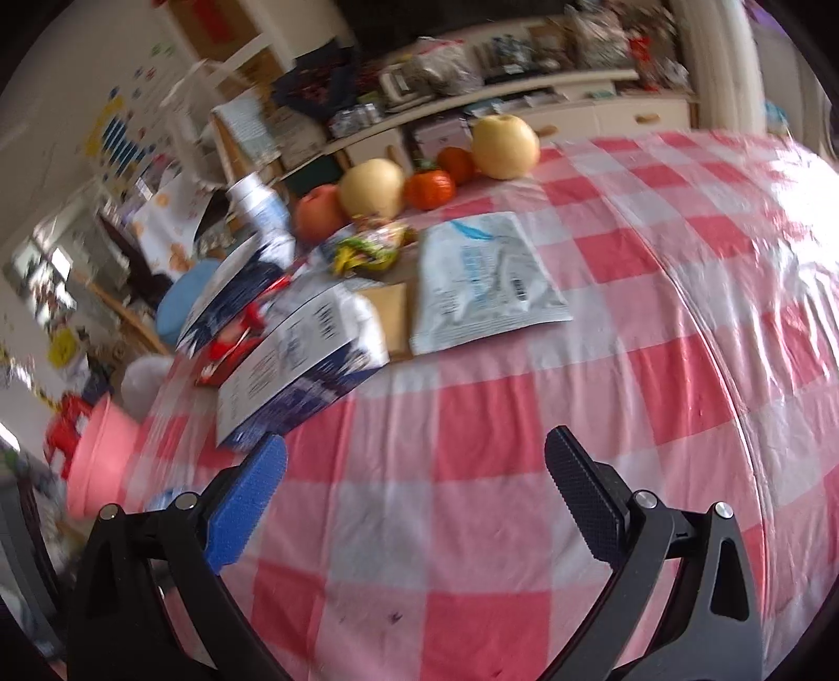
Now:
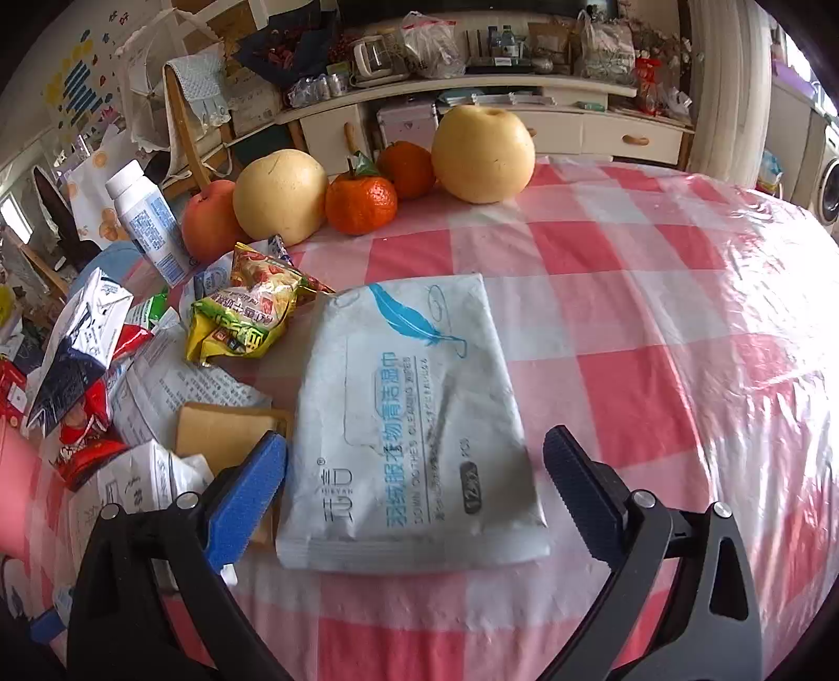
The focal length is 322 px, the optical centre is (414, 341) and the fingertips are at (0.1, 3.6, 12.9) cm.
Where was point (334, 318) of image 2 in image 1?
[432, 234]
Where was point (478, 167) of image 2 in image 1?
[501, 155]
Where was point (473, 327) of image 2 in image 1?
[509, 230]
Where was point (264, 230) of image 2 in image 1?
[367, 210]
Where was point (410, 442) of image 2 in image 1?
[484, 277]
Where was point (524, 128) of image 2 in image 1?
[526, 126]
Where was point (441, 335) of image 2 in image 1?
[492, 236]
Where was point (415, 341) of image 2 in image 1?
[478, 240]
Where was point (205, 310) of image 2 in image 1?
[349, 243]
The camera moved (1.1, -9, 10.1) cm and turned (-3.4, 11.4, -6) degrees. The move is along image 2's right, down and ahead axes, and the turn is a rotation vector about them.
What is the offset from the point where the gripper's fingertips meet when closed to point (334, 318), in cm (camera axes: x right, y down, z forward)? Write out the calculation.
In image 1: (432, 234)
Lens distortion: small
Without the rotation = (432, 234) rotated by (3.4, -11.4, 6) degrees = (380, 211)
Parallax in y = 211 - 318 = -107 px
Pixels from centre = 211 - 341 = -130 px
Depth = (focal length * move down - pixels from centre * move ahead) / parallax = (322 * (-9) - (-130) * 10.1) / (-107) = (-2898 - (-1313)) / (-107) = -1585 / (-107) = 14.8 cm
Right of the camera = (x - centre x) * depth / focal length = (334 - 414) * 14.8 / 322 = -3.7 cm
Down from the camera = (y - centre y) * depth / focal length = (318 - 341) * 14.8 / 322 = -1.1 cm
Offset = (right, down, depth) - fingertips = (-3.7, -1.1, 14.8) - (0.1, 3.6, 12.9) = (-3.8, -4.7, 1.9) cm
If I closed now, would that point be between the fingertips? no
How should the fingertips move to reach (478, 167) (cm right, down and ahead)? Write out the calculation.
In image 1: (501, 155)
Lens distortion: too large to triangulate
Estimated depth ≈ 19.7 cm
Right of the camera ≈ 4.4 cm
Down from the camera ≈ -12.1 cm
Offset = (right, down, depth) - fingertips = (4.4, -12.1, 19.7) - (0.1, 3.6, 12.9) = (4.3, -15.7, 6.8) cm
If I closed now, would that point be between the fingertips? no
